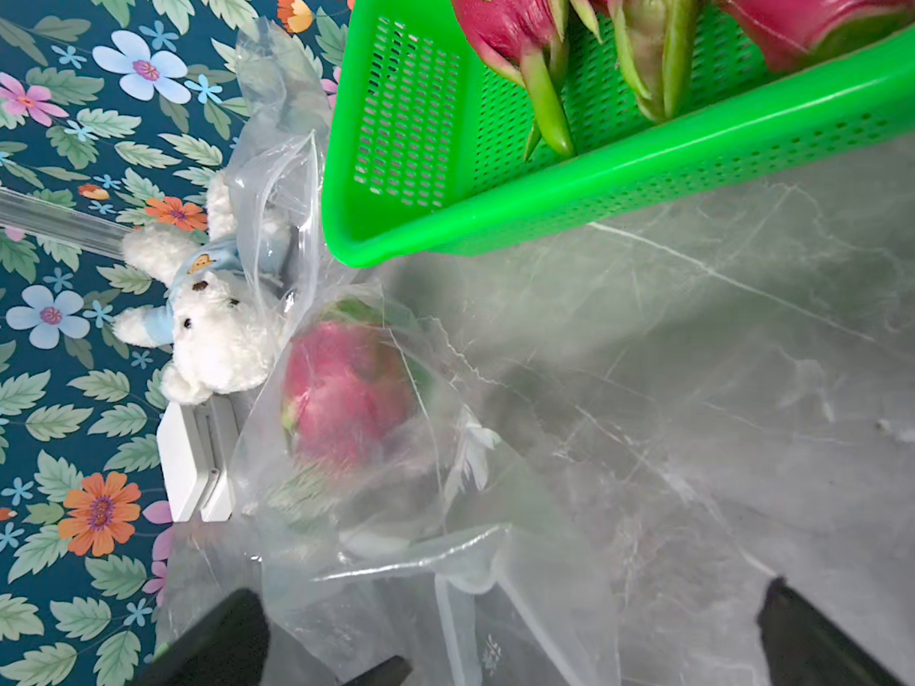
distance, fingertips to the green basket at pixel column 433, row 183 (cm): 33.6
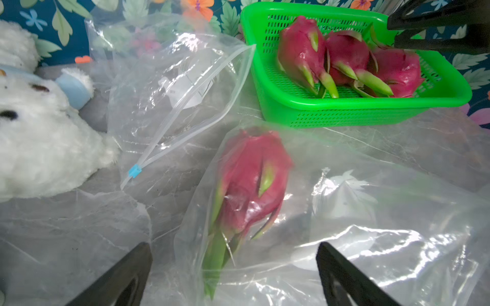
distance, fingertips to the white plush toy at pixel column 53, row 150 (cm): 20.9
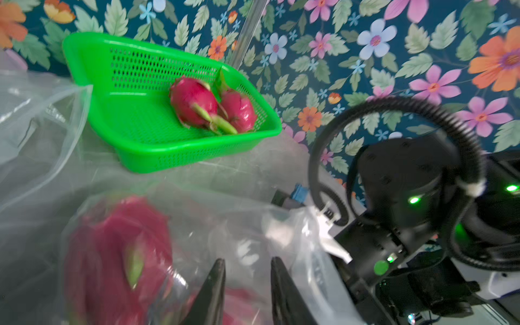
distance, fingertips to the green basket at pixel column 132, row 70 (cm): 44.0
